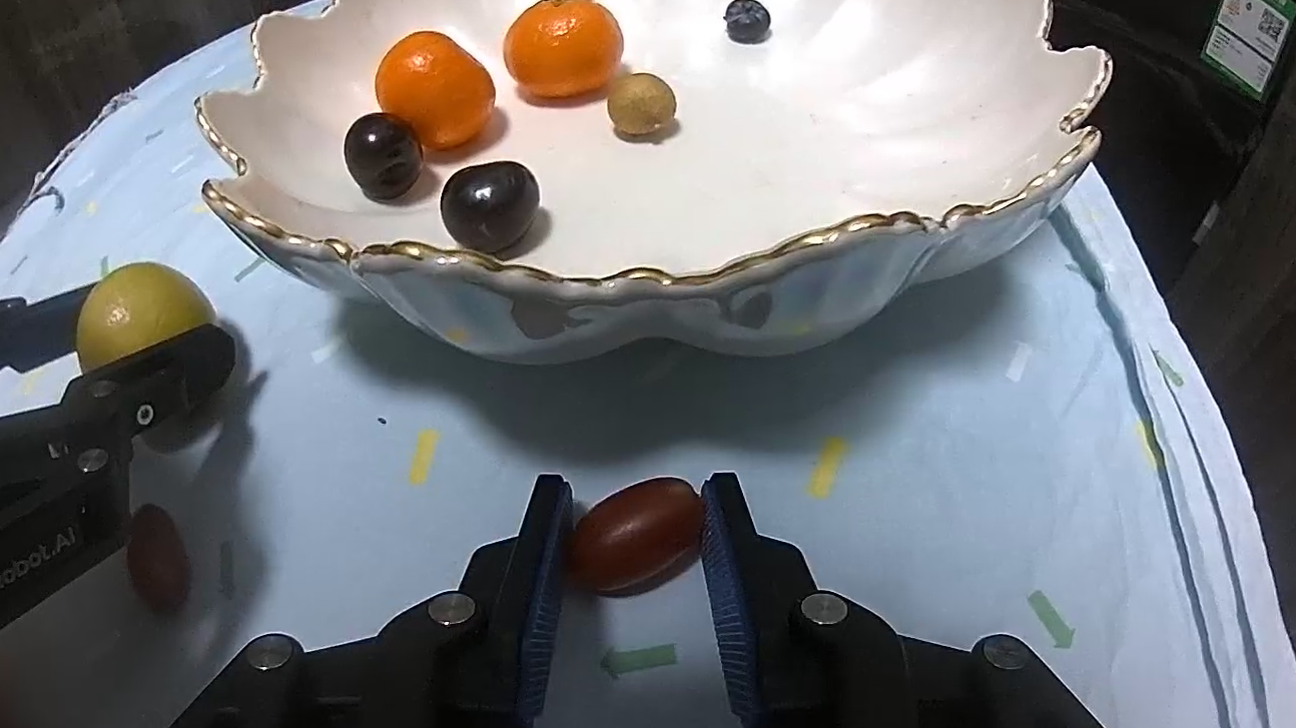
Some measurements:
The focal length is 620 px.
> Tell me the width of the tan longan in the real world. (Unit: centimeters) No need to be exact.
2 centimeters.
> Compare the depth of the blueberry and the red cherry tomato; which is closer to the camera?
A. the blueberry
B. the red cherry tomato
B
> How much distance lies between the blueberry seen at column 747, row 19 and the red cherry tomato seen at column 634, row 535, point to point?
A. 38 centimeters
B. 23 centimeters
B
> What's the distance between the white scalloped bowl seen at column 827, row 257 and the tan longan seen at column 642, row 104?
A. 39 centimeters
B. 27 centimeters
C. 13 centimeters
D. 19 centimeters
C
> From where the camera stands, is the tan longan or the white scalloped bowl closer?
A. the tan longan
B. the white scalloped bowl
B
